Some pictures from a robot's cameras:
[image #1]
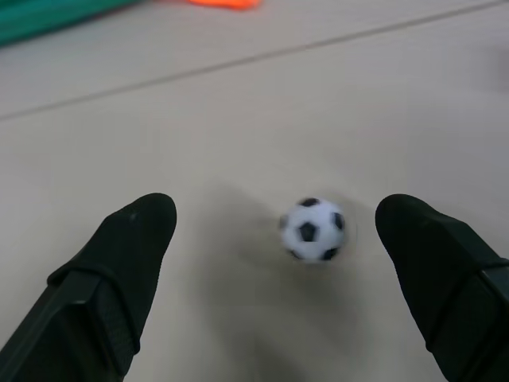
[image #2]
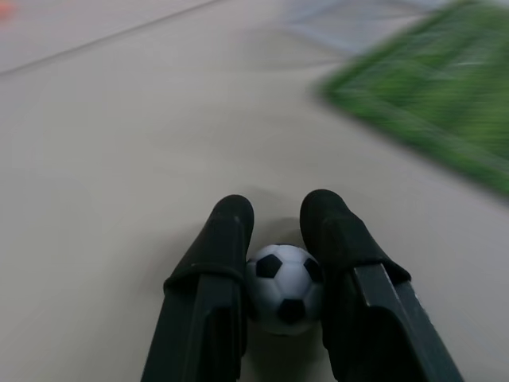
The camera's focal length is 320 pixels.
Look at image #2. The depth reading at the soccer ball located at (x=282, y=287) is 71 millimetres.
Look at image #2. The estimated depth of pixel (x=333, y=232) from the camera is 71 millimetres.
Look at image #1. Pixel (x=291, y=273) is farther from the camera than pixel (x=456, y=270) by 45 millimetres.
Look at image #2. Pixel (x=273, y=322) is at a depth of 70 millimetres.
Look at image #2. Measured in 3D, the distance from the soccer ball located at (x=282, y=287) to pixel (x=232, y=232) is 17 millimetres.
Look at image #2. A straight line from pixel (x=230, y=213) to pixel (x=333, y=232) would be 26 millimetres long.
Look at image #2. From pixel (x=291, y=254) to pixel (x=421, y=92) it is 128 millimetres.
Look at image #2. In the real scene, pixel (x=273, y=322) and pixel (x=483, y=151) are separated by 116 millimetres, point to point.
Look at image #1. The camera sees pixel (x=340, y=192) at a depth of 131 millimetres.
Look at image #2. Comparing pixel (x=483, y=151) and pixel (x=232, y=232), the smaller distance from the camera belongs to pixel (x=232, y=232).
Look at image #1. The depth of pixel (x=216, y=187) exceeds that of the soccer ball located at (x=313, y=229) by 33 millimetres.
